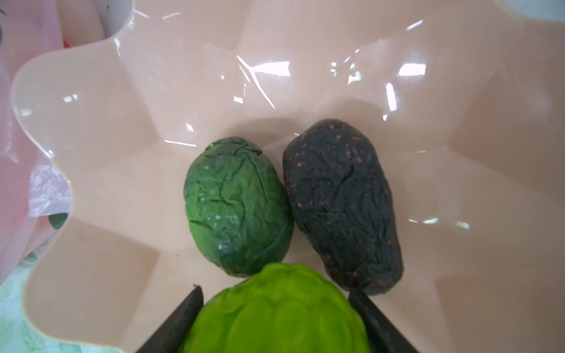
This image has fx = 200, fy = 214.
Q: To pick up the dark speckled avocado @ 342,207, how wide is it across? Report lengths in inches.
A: Roughly 1.7 inches.
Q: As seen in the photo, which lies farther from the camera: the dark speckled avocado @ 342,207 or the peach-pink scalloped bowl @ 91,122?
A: the peach-pink scalloped bowl
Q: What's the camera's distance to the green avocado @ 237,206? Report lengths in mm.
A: Roughly 91 millimetres.
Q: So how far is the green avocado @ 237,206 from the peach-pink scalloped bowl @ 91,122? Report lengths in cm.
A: Roughly 9.5 centimetres in a straight line.
